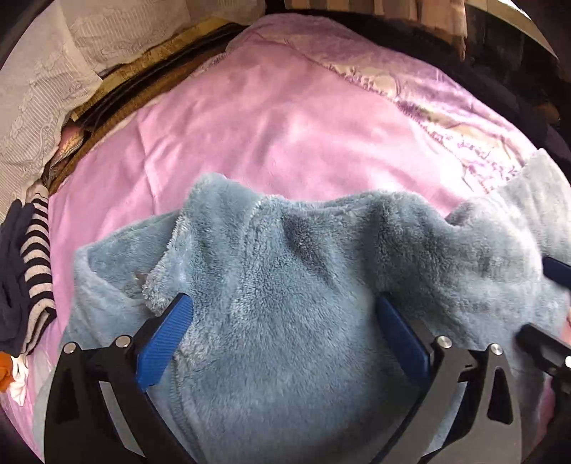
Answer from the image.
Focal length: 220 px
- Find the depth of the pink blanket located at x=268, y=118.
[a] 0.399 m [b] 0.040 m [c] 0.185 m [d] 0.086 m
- c
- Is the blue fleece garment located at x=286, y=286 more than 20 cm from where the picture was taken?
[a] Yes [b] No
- b
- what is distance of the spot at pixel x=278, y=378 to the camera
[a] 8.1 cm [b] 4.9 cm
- a
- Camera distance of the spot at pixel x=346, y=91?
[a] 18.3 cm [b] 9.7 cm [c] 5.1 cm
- a
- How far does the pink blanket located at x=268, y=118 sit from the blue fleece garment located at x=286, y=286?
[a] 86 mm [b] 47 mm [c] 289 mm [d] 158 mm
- d
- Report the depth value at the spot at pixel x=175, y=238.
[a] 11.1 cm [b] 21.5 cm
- a
